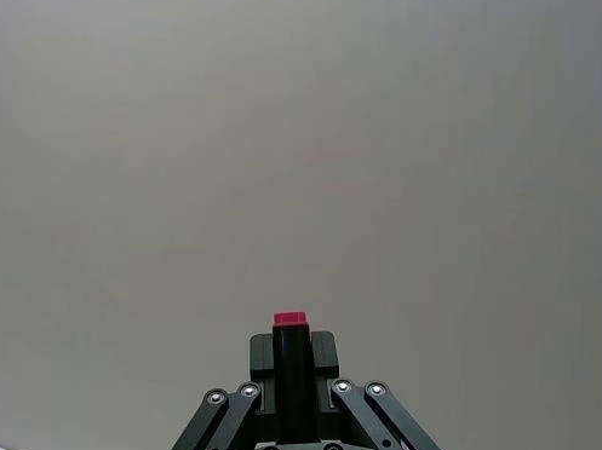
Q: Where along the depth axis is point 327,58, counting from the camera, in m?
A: Maybe 0.387 m.
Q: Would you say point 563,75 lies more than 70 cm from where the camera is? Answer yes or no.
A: no
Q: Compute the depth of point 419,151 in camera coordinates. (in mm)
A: I'd estimate 364 mm.
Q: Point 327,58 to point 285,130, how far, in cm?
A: It comes to 6.8 cm.
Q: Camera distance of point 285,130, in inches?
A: Roughly 15.9 in from the viewpoint.
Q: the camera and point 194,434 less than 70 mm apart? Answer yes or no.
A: no
